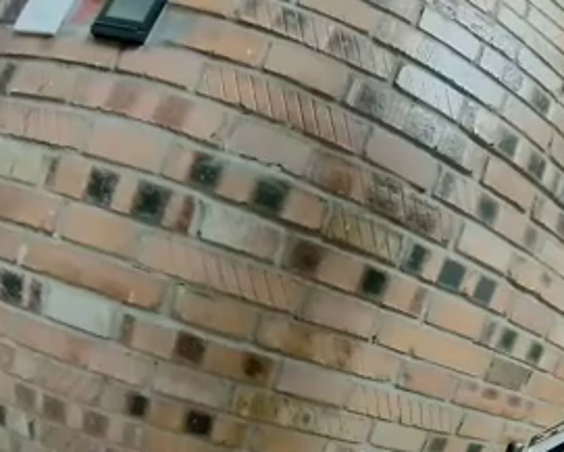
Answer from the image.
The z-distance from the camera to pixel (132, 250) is 435 millimeters.
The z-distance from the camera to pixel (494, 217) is 467 millimeters.
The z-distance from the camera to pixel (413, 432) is 442 millimeters.
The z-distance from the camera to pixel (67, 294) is 426 millimeters.
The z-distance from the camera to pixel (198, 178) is 444 millimeters.
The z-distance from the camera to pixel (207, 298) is 436 millimeters.
